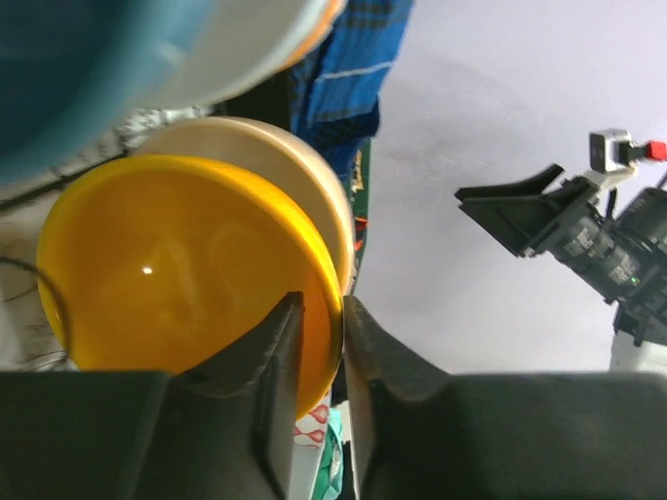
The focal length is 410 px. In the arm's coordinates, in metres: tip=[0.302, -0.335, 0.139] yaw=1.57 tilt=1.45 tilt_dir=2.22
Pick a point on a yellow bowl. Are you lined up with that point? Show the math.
Yellow bowl: pixel (170, 252)
Spot straight below the gripper: (114, 290)
Error right in the image ≈ 0.014 m
Error up in the image ≈ 0.013 m
Image right, in the arm's axes = (cos(yaw), sin(yaw)) = (cos(1.57), sin(1.57)) = (0.001, 1.000)
Image up, in the arm's axes = (-sin(yaw), cos(yaw)) = (-1.000, 0.001)
Move = error right × image right + error up × image up = 0.014 × (0.001, 1.000) + 0.013 × (-1.000, 0.001) = (-0.013, 0.014) m
Goal = tip + move = (0.302, -0.335) + (-0.013, 0.014) = (0.289, -0.321) m
Distance to move = √((-0.013)² + 0.014²) = 0.019 m
Lined up (within 0.02 m)? 0.019 < 0.02, so yes
